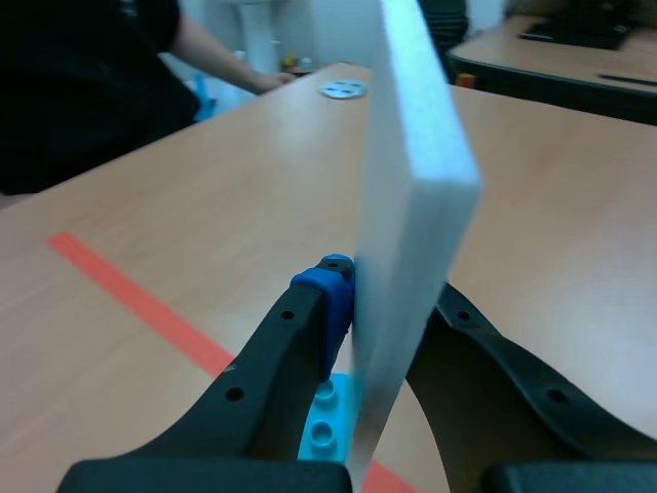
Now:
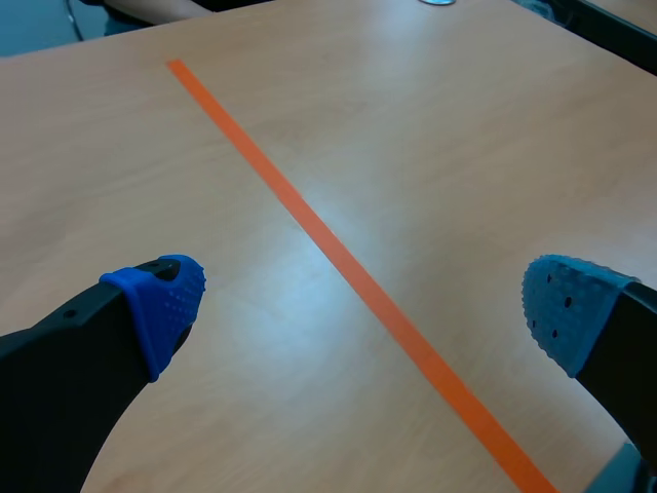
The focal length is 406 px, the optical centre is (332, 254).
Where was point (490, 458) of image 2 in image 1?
out of view
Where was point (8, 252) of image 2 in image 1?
out of view
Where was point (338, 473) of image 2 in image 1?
out of view
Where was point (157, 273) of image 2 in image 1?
on the gripper
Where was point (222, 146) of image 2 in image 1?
[174, 349]
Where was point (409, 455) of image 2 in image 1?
out of view
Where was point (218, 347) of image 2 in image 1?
out of view
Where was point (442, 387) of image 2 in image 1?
out of view
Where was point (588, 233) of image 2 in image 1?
out of view
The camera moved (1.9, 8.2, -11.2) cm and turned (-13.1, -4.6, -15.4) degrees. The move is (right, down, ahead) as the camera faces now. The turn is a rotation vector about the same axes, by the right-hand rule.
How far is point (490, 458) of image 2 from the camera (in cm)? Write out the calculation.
In image 1: out of view, so can't triangulate
Estimated depth ≈ 26.4 cm
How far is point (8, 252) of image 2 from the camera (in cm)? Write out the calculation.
In image 1: out of view, so can't triangulate
Estimated depth ≈ 32.4 cm
